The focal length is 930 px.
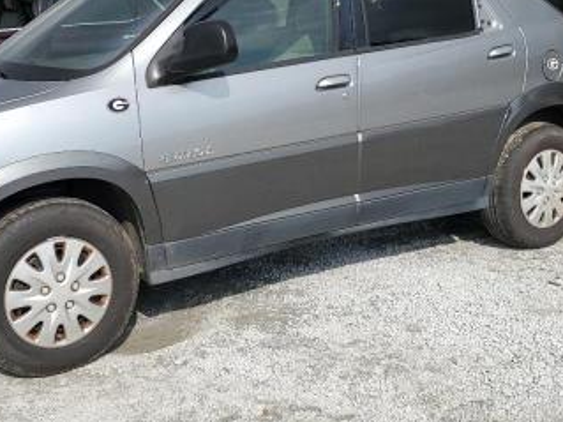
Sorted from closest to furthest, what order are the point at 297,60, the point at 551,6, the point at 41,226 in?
the point at 41,226 → the point at 297,60 → the point at 551,6

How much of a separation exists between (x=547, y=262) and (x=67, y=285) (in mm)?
2865

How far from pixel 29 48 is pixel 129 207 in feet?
3.85

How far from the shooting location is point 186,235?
14.0 feet

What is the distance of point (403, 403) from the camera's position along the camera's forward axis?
378cm

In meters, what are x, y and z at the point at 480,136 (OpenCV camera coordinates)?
(1.09, -0.41, 5.20)

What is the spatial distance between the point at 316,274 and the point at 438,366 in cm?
129

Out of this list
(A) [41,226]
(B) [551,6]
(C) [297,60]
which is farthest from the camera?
(B) [551,6]

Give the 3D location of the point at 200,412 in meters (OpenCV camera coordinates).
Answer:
(-0.32, 0.80, 3.70)

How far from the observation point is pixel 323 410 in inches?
146

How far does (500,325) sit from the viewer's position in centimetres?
455

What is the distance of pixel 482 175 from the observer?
5.32m

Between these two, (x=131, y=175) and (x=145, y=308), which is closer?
(x=131, y=175)

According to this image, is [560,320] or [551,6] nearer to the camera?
[560,320]

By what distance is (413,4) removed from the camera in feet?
16.2

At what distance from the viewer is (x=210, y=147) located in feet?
13.9

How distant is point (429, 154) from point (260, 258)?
3.97 feet

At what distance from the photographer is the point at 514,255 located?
5.56 m

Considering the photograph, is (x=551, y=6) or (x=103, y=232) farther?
(x=551, y=6)

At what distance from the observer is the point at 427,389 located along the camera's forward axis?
3.90 m

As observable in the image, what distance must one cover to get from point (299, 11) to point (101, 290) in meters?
1.69

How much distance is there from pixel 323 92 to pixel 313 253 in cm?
139

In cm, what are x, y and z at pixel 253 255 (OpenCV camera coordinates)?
(-14, 21, 449)
